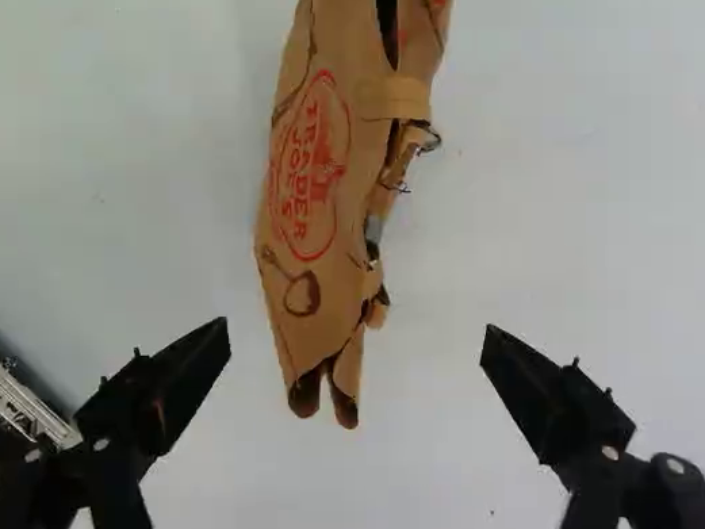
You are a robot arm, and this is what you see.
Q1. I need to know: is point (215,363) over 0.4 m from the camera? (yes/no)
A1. no

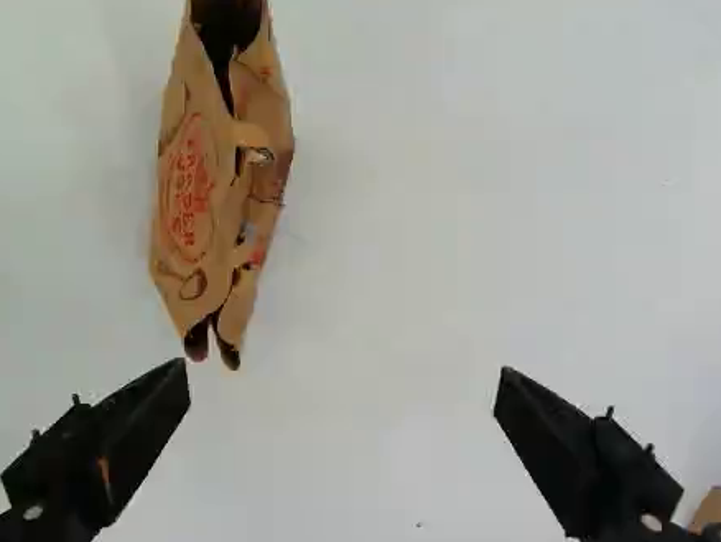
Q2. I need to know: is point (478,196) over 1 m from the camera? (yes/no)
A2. no

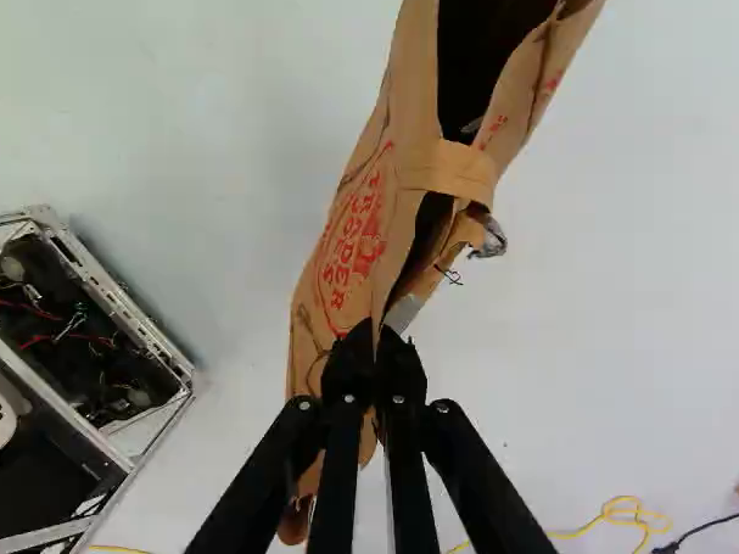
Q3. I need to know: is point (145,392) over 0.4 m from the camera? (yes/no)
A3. yes

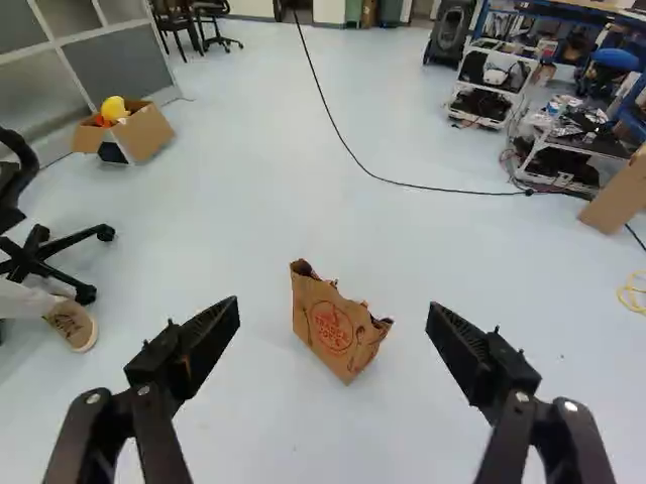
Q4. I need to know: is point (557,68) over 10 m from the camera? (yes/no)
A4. no

